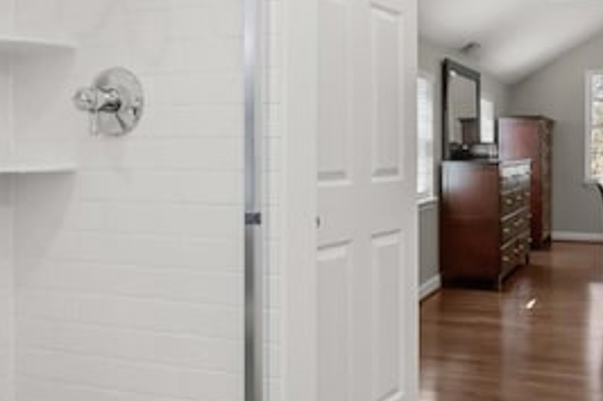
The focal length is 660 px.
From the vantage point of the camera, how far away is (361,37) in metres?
2.20

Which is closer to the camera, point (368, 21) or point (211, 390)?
point (211, 390)

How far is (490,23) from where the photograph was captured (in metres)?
5.31

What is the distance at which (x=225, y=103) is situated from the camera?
165 centimetres

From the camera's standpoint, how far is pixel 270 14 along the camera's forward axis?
1.54m

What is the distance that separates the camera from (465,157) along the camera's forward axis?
17.3ft

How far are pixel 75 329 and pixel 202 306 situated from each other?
431 mm

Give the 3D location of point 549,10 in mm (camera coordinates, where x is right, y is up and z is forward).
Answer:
(2440, 1867, 5995)

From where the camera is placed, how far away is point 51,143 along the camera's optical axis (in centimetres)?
194

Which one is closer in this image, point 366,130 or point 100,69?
point 100,69

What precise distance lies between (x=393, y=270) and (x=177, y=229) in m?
0.99

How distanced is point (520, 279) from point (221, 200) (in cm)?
452

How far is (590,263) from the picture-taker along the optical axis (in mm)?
6285

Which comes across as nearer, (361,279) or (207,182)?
(207,182)

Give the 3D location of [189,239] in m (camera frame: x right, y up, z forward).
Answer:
(-0.27, -0.09, 1.74)

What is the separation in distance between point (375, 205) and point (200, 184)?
0.81 m

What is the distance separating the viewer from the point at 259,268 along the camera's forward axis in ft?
5.25

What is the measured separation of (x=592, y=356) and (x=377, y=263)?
184 centimetres

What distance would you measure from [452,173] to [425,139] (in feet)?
1.32

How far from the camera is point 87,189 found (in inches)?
74.3

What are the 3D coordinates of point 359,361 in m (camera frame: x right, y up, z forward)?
(0.21, -0.54, 2.29)
